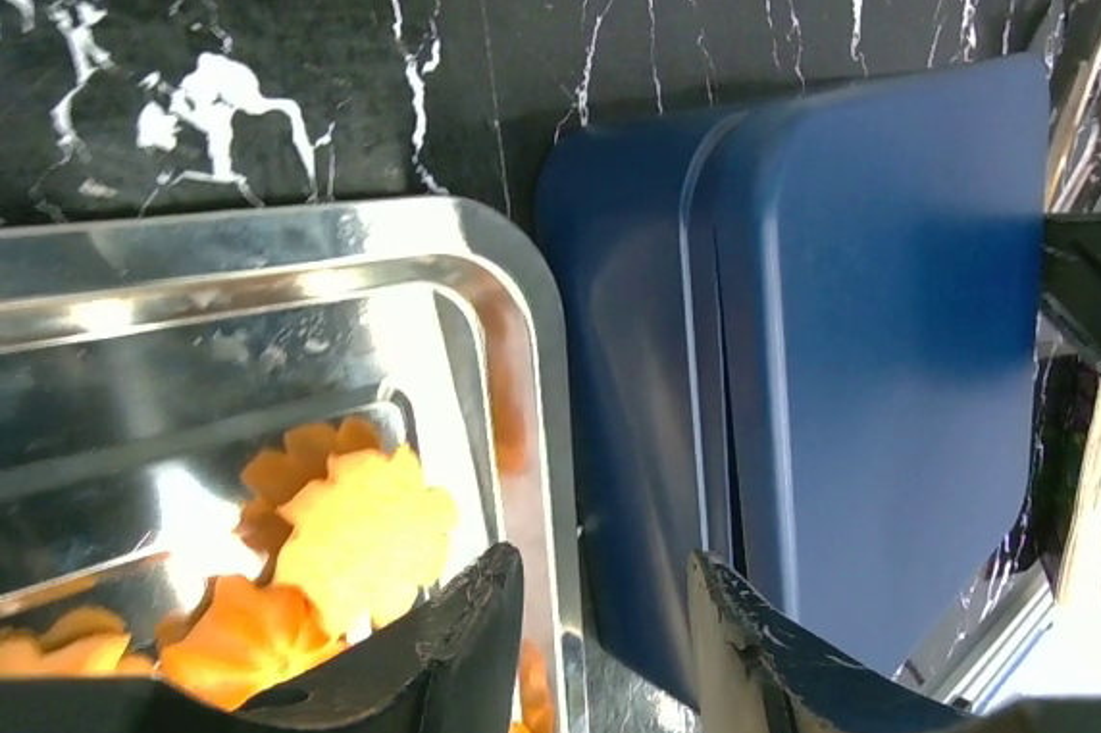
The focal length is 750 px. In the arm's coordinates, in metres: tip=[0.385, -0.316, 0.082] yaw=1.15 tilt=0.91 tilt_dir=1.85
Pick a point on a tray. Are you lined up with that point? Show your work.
Tray: at (168, 343)
Where the gripper would land if lowered straight down: (430, 473)
Gap right in the picture ≈ -0.055 m
Gap up in the picture ≈ 0.040 m
Picture right, in the arm's axes = (cos(yaw), sin(yaw)) = (cos(1.15), sin(1.15)) = (0.408, 0.913)
Picture up, in the arm's axes = (-sin(yaw), cos(yaw)) = (-0.913, 0.408)
Move = gap right · picture right + gap up · picture up = -0.055 · (0.408, 0.913) + 0.040 · (-0.913, 0.408) = (-0.059, -0.034) m
Goal = tip + move = (0.385, -0.316) + (-0.059, -0.034) = (0.326, -0.350) m
Distance to move = √((-0.059)² + (-0.034)²) = 0.068 m
Lined up (within 0.02 m)? 0.068 ≥ 0.02, so no
